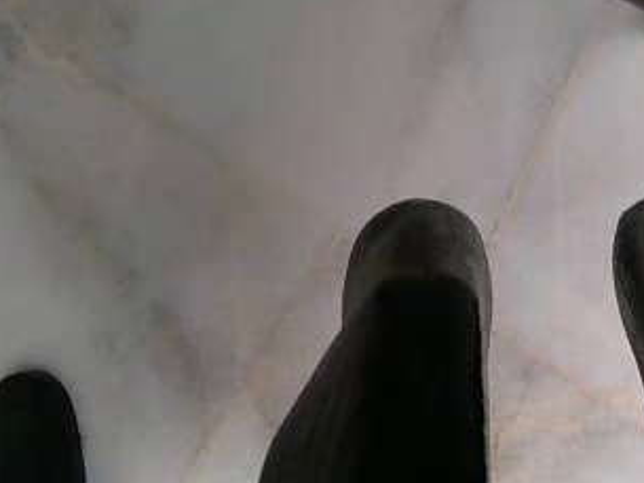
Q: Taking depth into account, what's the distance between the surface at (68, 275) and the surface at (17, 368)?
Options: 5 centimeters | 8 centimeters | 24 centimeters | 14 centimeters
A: 8 centimeters
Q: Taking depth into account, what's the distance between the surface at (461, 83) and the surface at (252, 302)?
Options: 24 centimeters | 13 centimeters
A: 24 centimeters
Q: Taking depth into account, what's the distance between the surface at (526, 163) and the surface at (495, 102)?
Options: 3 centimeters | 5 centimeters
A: 5 centimeters
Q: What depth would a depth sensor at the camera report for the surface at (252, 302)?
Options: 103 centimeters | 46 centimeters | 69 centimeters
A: 69 centimeters
